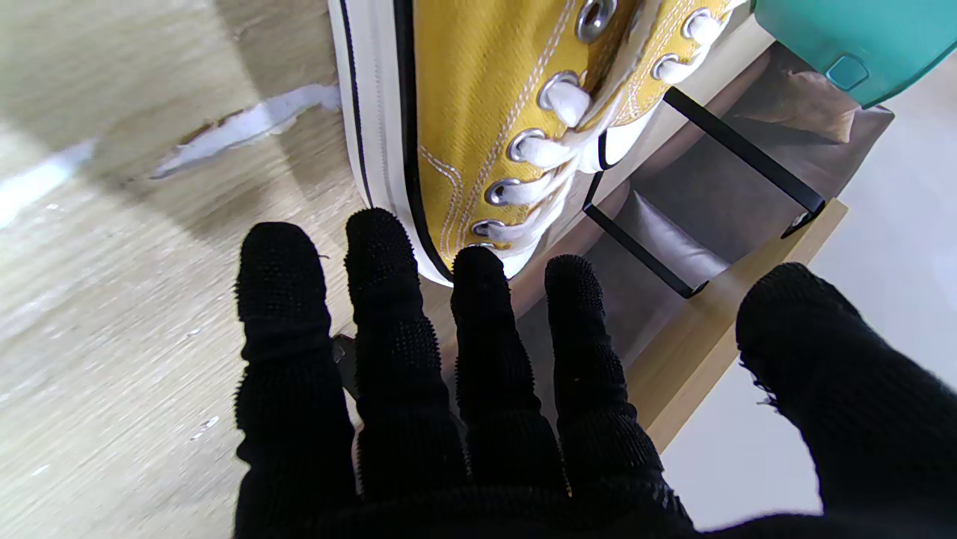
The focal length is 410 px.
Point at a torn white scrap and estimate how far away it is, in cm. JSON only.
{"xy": [264, 120], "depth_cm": 10.7}
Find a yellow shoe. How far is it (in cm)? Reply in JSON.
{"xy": [490, 83], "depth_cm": 9.1}
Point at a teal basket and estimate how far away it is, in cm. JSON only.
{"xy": [872, 42], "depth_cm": 30.7}
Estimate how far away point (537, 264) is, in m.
0.48
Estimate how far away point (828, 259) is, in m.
0.47
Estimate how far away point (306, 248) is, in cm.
9.5
